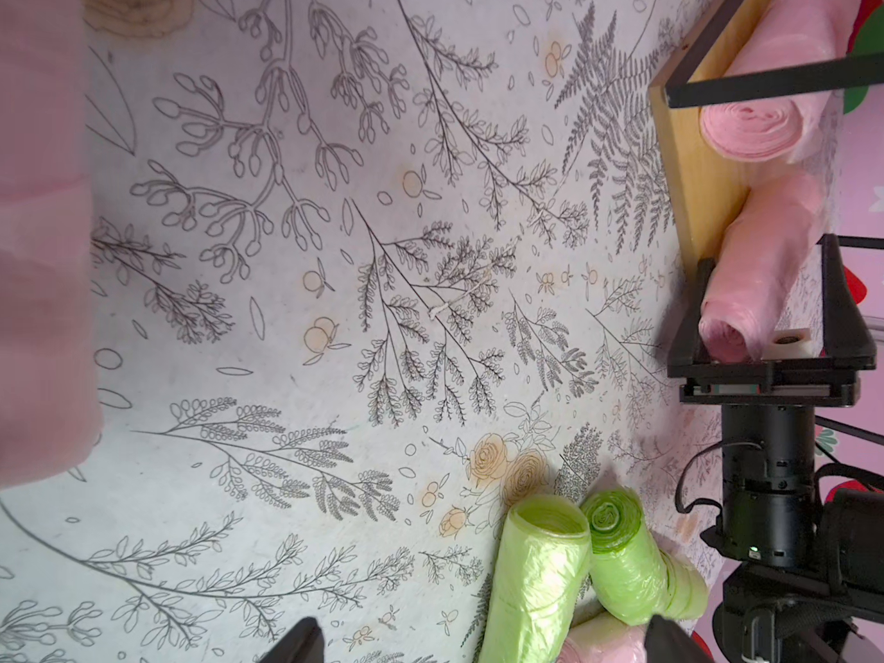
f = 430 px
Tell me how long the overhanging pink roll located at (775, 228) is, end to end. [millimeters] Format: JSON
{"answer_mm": 149}
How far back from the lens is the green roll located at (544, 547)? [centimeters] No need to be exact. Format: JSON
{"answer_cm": 24}
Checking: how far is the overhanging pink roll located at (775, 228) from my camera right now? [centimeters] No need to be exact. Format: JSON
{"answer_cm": 30}
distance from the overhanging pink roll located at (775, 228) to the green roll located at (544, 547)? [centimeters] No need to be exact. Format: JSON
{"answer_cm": 26}
